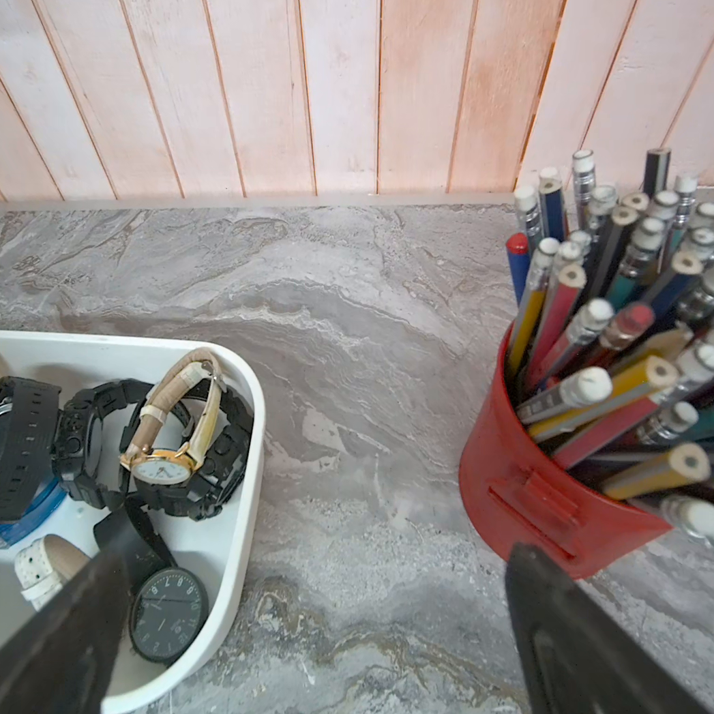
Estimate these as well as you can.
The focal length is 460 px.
measured fingertip distance to the box at column 239, row 546: 5 inches
left or right the red cup at column 529, row 476: right
